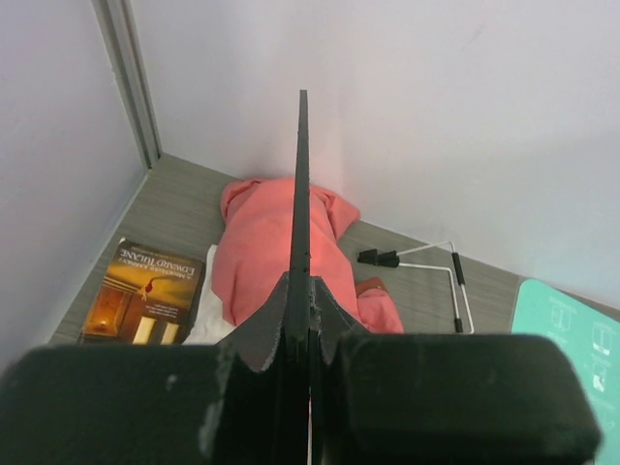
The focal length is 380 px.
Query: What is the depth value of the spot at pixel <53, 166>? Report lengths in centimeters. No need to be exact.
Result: About 44 cm.
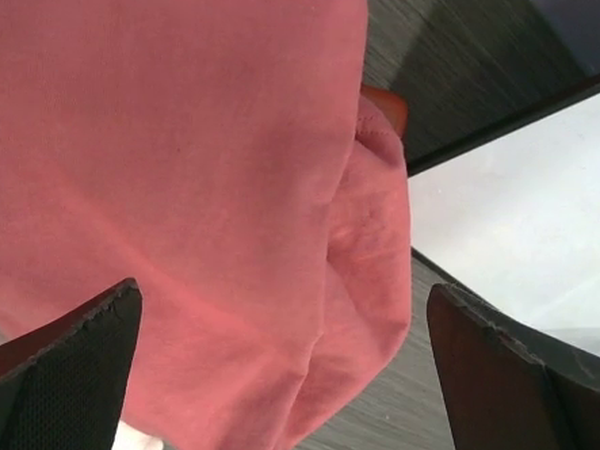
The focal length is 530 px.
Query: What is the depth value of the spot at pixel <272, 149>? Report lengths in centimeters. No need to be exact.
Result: About 18 cm.
